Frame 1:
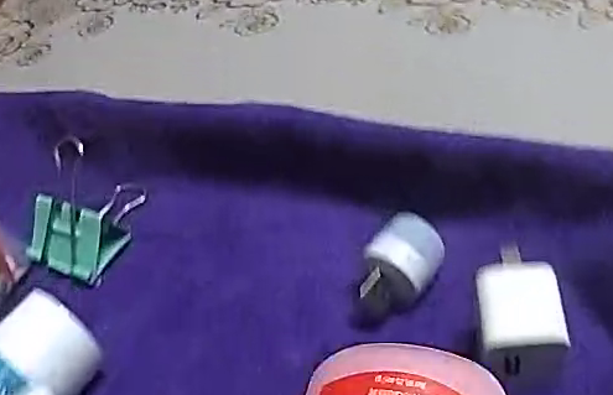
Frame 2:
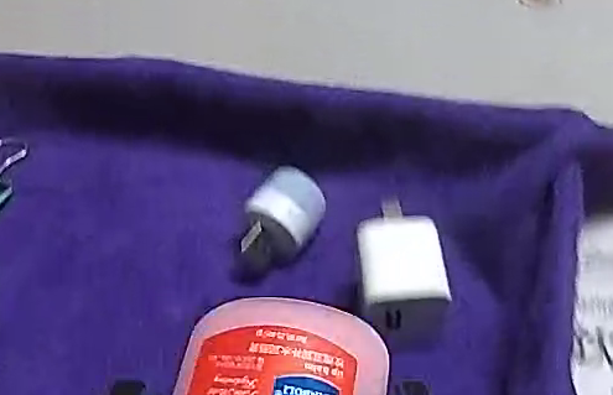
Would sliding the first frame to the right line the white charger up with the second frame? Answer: No
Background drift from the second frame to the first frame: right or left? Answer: Right
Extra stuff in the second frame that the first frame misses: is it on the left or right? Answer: Right
